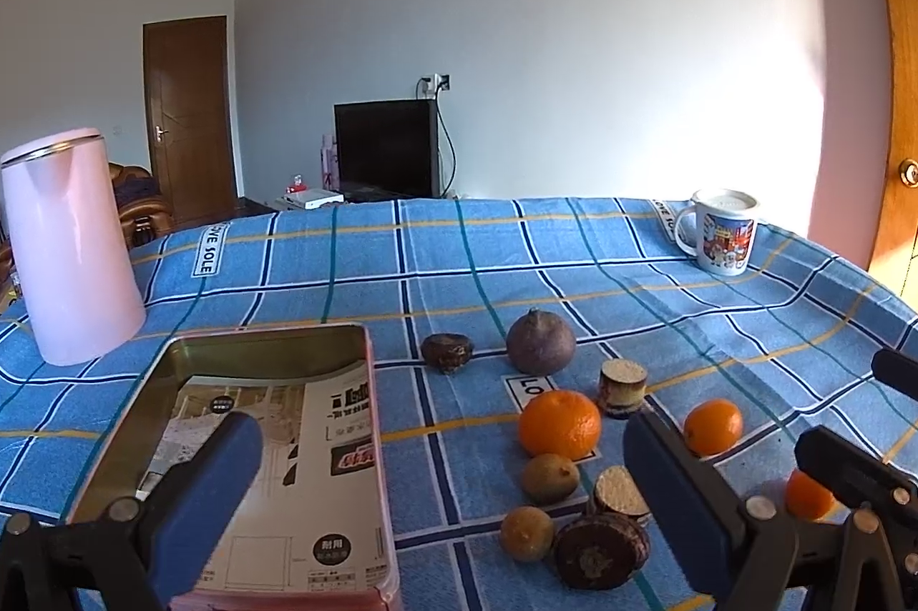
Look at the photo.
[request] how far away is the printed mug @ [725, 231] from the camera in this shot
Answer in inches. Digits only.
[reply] 18.1
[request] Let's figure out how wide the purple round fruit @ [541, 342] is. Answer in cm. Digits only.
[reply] 5.0
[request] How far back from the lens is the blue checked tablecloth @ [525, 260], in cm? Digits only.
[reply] 50.4
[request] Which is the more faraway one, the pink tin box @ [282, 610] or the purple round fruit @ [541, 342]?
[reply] purple round fruit
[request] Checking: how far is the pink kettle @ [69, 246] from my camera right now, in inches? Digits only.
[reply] 11.3
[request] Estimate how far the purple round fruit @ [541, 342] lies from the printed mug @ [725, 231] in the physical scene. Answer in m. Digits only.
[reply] 0.348
